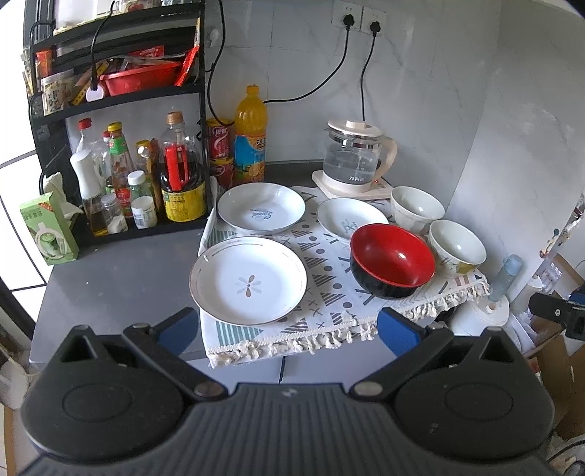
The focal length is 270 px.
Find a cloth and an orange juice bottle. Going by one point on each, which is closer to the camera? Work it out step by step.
Cloth: pixel (336, 313), depth ≈ 46.3 cm
Orange juice bottle: pixel (251, 114), depth ≈ 60.8 cm
Depths: 46.3 < 60.8
Closer: cloth
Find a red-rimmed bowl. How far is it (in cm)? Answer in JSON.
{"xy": [391, 261], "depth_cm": 54.3}
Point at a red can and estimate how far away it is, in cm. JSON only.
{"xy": [218, 133], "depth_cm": 63.2}
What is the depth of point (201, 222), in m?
0.603
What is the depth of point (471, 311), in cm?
84.6
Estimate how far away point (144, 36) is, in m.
0.426
